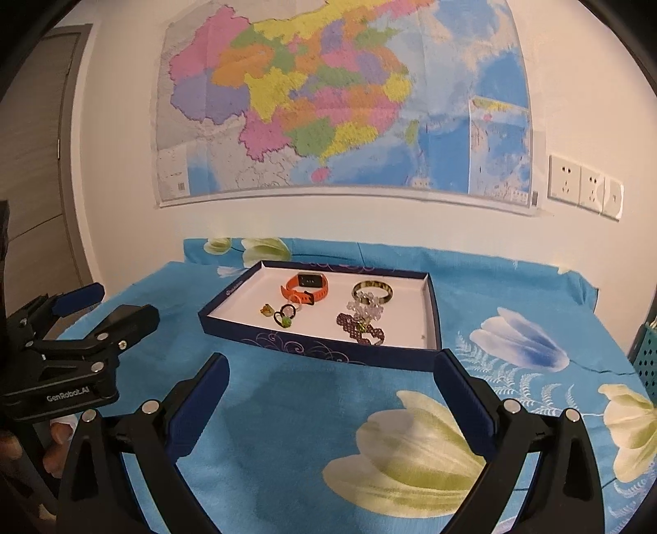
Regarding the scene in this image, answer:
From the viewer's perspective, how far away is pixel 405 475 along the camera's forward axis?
0.143 metres

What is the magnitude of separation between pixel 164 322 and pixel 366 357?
0.997ft

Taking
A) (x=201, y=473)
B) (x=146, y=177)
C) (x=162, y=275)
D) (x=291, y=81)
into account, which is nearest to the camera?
(x=201, y=473)

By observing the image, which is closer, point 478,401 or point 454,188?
point 478,401

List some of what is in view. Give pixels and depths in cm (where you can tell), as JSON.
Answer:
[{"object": "orange watch", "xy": [306, 287]}, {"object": "dark blue tray", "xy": [329, 349], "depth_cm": 25.8}, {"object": "greenish bangle", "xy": [373, 291]}, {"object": "green stone", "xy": [286, 320], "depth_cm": 31.8}, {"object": "purple woven bracelet", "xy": [361, 329]}]

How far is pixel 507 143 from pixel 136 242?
1.085 meters

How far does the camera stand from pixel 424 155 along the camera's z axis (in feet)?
1.241

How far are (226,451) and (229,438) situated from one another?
0.013 metres

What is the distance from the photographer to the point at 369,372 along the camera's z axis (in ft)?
0.815

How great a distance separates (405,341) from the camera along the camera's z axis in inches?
11.36

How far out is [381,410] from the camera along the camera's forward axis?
0.205 m

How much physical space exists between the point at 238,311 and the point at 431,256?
0.345 m

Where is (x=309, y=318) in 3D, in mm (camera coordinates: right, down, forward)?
(-27, 47, 336)

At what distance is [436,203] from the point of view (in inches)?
16.15

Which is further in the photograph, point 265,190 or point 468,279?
point 265,190

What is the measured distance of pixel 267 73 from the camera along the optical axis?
369 millimetres

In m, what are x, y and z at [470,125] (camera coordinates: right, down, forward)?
(0.246, -0.279, 0.326)

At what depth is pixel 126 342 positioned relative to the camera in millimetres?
104
